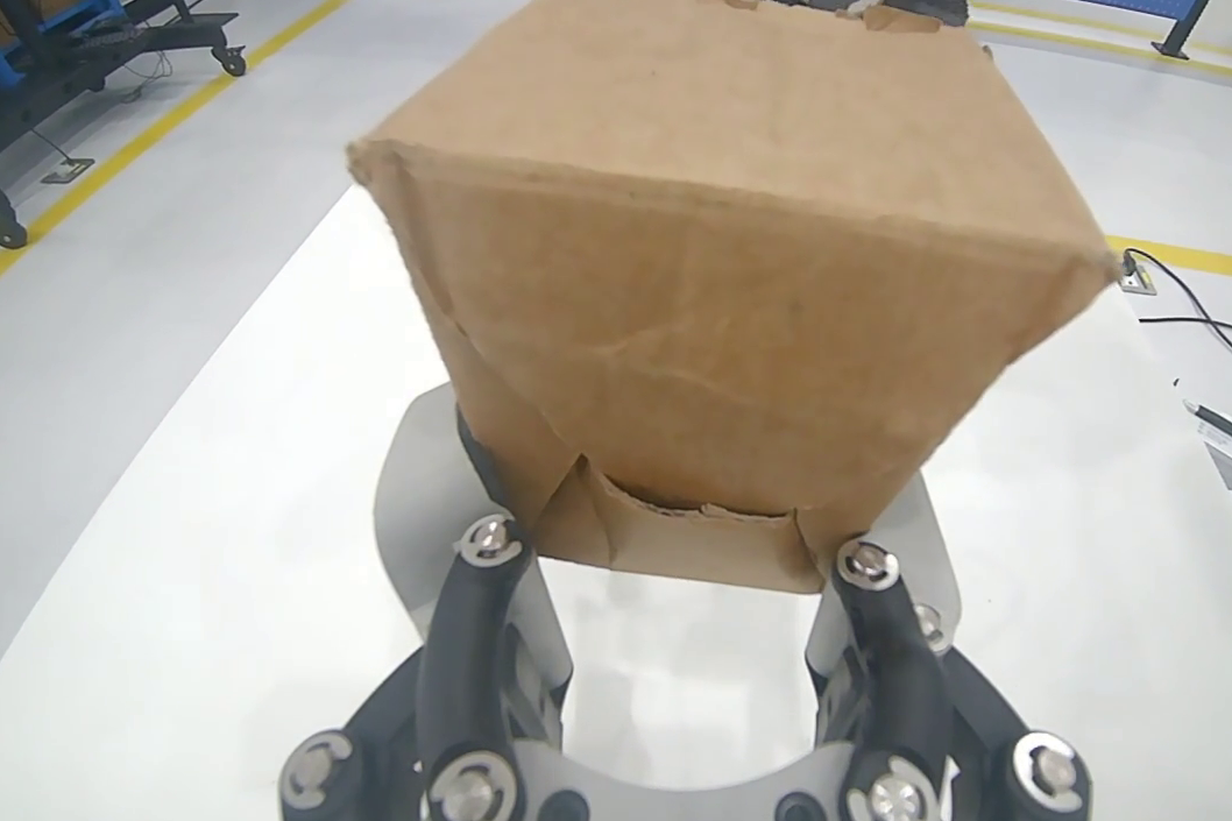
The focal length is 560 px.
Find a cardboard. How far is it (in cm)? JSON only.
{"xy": [724, 256], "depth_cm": 5.8}
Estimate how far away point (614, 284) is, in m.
0.061
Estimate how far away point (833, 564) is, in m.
0.094
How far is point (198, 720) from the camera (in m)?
0.201
